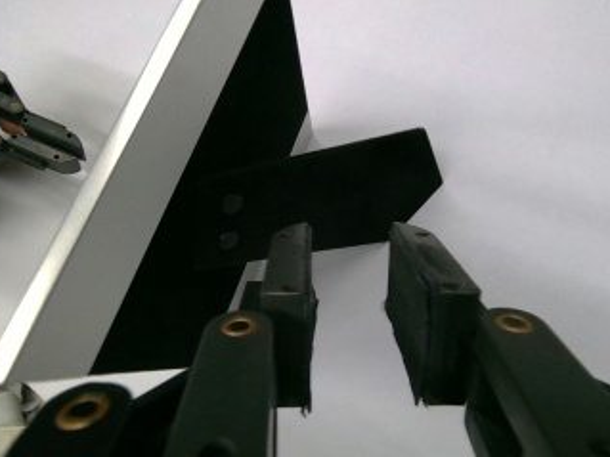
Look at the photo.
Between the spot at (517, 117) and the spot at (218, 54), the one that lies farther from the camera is the spot at (517, 117).
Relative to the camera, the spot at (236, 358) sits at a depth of 6.2 centimeters.
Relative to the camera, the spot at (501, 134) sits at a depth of 23.5 centimeters.
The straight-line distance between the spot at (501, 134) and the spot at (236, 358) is 22.4 centimeters.
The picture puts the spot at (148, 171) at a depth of 11.7 centimeters.
